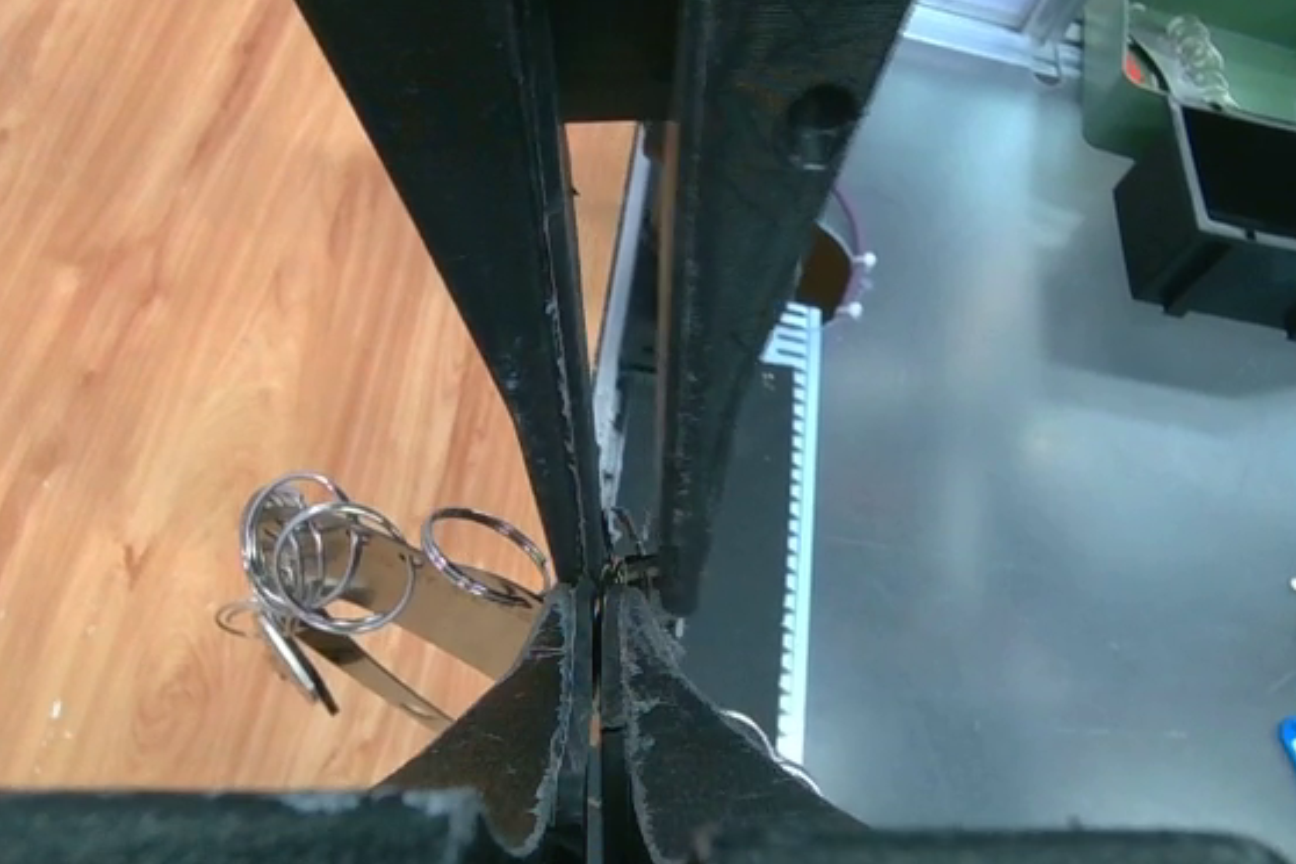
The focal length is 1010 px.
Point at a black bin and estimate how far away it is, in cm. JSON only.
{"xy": [1248, 247], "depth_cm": 60.4}
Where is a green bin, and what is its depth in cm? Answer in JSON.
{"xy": [1273, 3], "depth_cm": 79.1}
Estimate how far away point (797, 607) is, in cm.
52.6
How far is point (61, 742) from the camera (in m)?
0.441
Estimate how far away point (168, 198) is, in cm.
58.4
